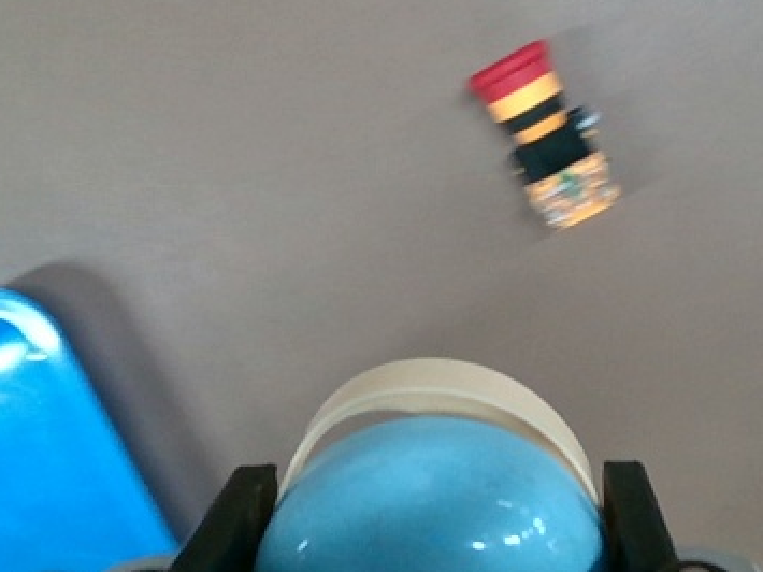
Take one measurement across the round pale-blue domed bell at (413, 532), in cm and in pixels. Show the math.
True span ≈ 5.2 cm
Edge pixels: (267, 532), (600, 532)
Span in the image = 600 − 267 = 333 px
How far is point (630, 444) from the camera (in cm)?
39.4
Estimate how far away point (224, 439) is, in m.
0.417
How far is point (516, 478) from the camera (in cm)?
12.6
